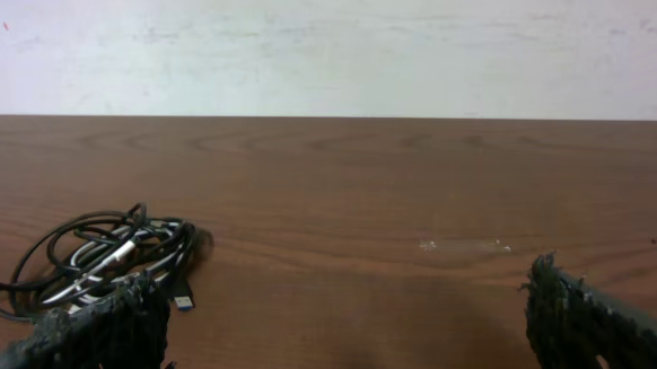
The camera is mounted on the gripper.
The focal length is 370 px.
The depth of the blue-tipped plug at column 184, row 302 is 315 mm.
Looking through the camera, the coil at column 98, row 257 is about 322 mm away.
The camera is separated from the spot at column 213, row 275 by 341 mm.
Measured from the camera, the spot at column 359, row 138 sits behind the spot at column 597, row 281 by 254 mm.
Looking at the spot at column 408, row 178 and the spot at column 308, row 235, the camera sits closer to the spot at column 308, row 235.
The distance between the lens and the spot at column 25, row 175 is 530 mm.
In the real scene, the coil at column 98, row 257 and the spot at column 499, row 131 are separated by 526 mm, point to point.
